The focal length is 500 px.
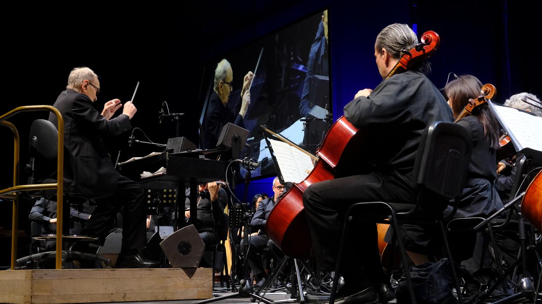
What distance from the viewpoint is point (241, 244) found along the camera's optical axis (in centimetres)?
655

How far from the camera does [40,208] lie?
6.39 meters

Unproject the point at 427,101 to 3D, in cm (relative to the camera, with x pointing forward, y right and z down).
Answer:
(226, 71, -23)

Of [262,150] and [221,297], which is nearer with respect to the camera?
[221,297]

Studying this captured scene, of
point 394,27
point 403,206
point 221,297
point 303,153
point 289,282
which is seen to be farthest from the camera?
point 289,282

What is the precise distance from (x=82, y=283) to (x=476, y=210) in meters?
2.42

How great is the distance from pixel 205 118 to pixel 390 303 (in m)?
8.06

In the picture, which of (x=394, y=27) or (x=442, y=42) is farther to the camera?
(x=442, y=42)

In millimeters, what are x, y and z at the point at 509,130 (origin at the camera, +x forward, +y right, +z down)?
(2637, 1259, -116)

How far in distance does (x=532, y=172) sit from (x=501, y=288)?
1.34 m

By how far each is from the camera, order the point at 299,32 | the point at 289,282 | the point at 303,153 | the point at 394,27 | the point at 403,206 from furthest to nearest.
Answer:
the point at 299,32
the point at 289,282
the point at 303,153
the point at 394,27
the point at 403,206

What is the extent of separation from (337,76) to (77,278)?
552 cm

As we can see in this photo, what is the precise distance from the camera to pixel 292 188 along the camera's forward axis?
8.60 feet

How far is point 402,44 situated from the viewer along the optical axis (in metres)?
2.51

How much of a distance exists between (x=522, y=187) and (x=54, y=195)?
3.15 metres

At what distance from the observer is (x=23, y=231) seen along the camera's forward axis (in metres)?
8.88

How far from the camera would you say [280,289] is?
4.80m

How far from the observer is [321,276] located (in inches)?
217

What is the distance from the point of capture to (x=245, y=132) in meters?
4.37

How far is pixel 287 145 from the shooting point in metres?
3.53

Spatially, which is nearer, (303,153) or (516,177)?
(516,177)

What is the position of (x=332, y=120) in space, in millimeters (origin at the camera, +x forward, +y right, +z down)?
(6852, 845, -433)

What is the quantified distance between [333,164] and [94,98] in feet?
8.50
